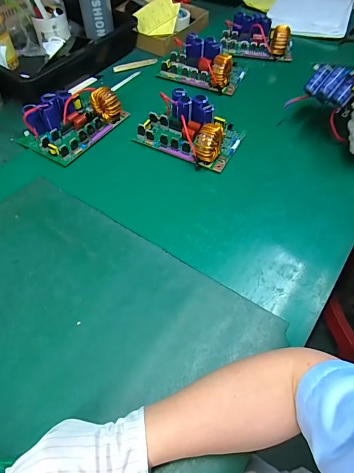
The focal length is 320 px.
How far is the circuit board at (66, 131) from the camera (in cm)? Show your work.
Edges: (31, 150), (109, 87)
Physical span ~ 20.1 cm
Span in pixels = sqrt((109 - 31)**2 + (150 - 87)**2) = 100 px
Depth = focal length * physical span / span in pixels = 320 * 20.1 / 100 = 64.3 cm
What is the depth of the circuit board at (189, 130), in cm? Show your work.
Edges: (149, 112), (236, 150)
Physical span ~ 18.5 cm
Span in pixels = sqrt((236 - 149)**2 + (150 - 112)**2) = 95 px
Depth = focal length * physical span / span in pixels = 320 * 18.5 / 95 = 62.3 cm
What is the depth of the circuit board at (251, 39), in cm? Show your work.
Edges: (220, 38), (291, 45)
Physical span ~ 18.8 cm
Span in pixels = sqrt((291 - 220)**2 + (45 - 38)**2) = 71 px
Depth = focal length * physical span / span in pixels = 320 * 18.8 / 71 = 84.7 cm
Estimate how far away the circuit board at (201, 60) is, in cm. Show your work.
Edges: (170, 54), (245, 74)
Physical span ~ 18.7 cm
Span in pixels = sqrt((245 - 170)**2 + (74 - 54)**2) = 78 px
Depth = focal length * physical span / span in pixels = 320 * 18.7 / 78 = 76.7 cm
